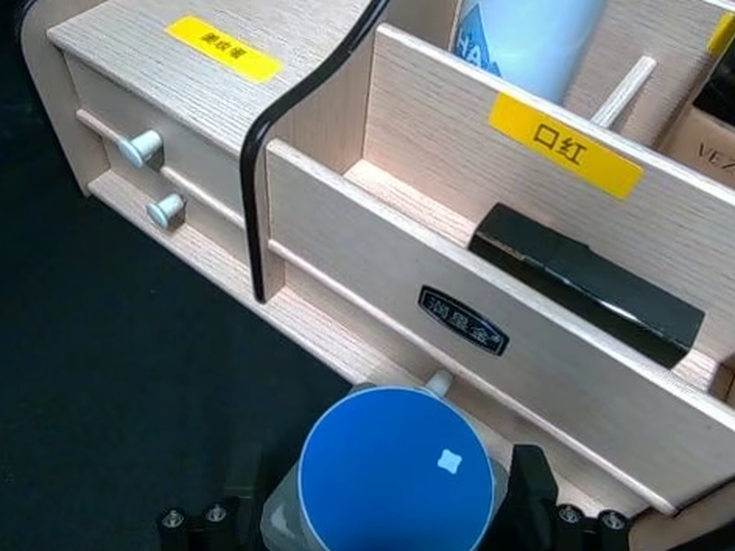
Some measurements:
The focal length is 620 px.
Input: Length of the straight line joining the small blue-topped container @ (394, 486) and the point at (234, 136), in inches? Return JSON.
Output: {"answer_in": 4.7}
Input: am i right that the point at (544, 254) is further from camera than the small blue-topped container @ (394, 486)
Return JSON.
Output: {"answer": true}
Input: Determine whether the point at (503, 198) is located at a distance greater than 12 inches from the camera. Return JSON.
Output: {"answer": false}
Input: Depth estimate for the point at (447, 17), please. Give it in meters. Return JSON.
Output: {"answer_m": 0.245}
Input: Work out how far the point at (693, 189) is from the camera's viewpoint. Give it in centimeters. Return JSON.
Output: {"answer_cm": 17.3}
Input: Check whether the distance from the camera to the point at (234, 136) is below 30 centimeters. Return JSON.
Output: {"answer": true}
